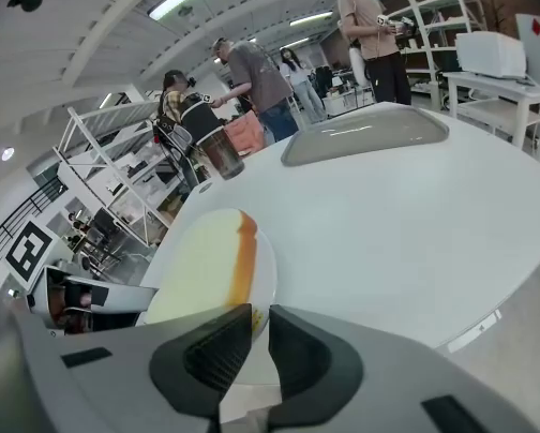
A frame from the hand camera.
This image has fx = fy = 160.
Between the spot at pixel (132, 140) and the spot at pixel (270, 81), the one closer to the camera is the spot at pixel (270, 81).
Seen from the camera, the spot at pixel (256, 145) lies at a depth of 2.1 m.
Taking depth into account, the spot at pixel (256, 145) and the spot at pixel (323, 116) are 2.0 m apart.
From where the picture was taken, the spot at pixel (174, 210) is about 1.9 m away.
